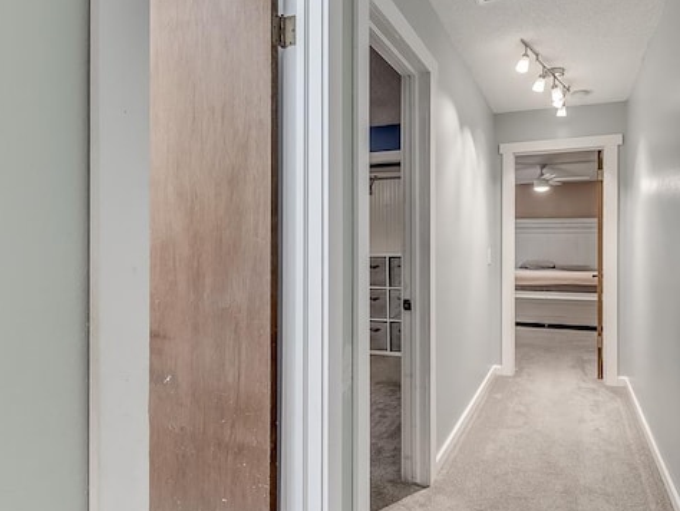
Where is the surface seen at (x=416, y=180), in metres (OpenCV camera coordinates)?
(0.39, -0.38, 2.36)

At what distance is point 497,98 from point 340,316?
10.1ft

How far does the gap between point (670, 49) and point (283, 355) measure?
2299mm

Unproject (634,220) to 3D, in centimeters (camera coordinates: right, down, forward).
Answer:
(221, -26, 336)

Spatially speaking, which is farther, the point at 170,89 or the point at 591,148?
the point at 591,148

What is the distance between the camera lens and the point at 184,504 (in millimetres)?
1591

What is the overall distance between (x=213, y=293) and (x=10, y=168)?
0.86 metres

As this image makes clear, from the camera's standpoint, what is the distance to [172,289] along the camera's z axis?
5.15ft

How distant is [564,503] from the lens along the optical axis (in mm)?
2173

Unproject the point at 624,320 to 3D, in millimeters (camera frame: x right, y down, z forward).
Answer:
(2381, 544, 3814)

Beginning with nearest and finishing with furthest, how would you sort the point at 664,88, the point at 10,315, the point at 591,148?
the point at 10,315 < the point at 664,88 < the point at 591,148

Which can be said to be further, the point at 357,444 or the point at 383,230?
the point at 383,230

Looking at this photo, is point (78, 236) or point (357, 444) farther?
point (357, 444)

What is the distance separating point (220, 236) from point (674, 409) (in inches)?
84.6

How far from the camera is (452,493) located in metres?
2.31

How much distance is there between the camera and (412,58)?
2179 millimetres

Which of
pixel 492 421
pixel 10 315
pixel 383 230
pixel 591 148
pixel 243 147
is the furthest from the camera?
pixel 383 230

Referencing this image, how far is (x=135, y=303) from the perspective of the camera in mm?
825

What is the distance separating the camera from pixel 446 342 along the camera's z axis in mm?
2745

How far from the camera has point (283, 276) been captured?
145cm

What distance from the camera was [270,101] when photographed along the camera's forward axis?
137cm

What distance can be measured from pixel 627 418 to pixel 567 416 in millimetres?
406

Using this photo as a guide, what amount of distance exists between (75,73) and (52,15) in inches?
3.2
